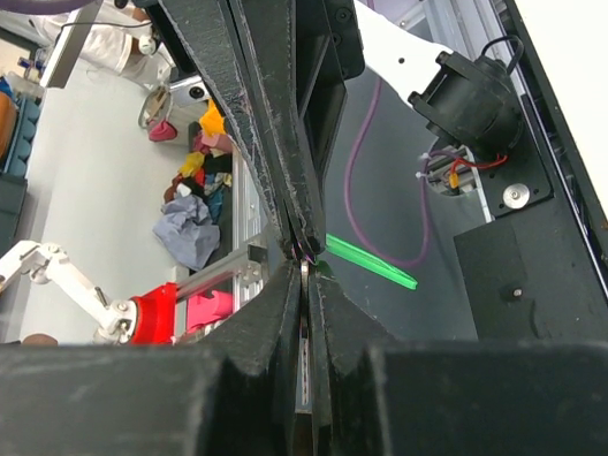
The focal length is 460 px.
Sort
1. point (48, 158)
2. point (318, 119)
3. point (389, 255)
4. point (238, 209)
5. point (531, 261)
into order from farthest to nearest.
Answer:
point (48, 158) → point (238, 209) → point (389, 255) → point (531, 261) → point (318, 119)

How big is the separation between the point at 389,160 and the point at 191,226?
1891mm

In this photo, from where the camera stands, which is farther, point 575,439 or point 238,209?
point 238,209

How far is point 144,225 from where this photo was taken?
95.08 inches

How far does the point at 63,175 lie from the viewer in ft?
7.302

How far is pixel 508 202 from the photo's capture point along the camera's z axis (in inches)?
19.80

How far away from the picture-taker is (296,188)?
127 mm

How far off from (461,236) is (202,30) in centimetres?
47.4

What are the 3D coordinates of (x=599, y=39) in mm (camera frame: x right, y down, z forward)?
(325, -207, 478)

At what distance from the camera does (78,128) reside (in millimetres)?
2368

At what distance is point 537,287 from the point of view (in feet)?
1.517

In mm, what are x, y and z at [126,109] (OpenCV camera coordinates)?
(-1028, -684, 2606)

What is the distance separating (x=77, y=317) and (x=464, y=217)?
1.908 m

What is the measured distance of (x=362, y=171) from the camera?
0.695 metres

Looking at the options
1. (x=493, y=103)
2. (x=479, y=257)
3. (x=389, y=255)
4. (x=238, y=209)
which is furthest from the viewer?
(x=238, y=209)

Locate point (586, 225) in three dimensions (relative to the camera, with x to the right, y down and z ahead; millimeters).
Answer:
(285, -3, 447)

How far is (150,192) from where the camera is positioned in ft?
8.239

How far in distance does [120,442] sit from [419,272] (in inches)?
22.39

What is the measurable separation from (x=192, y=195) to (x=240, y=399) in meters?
2.478

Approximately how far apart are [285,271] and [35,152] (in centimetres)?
245.0

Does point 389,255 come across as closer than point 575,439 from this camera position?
No

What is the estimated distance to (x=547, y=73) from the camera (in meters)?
0.513

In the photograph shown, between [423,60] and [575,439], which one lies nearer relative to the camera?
[575,439]
